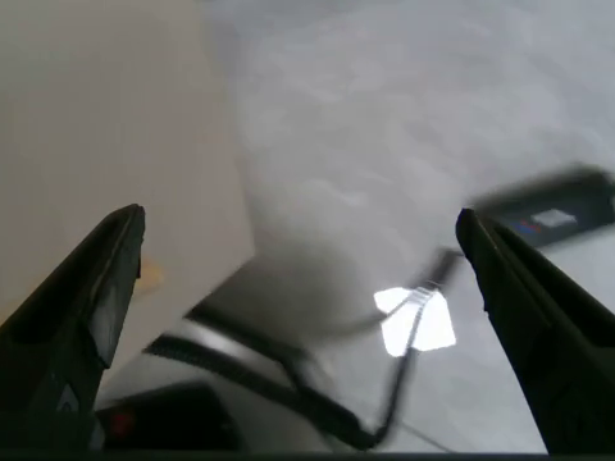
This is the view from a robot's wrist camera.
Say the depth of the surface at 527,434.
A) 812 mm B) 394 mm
A) 812 mm
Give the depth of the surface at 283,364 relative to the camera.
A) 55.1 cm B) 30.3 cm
A) 55.1 cm
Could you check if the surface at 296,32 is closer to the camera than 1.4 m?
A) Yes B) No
A) Yes
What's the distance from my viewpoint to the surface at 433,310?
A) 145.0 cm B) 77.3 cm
B) 77.3 cm
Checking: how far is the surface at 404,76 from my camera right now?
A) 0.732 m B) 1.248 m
A) 0.732 m
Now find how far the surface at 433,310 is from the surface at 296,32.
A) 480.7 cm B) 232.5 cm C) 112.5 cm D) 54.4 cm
D) 54.4 cm
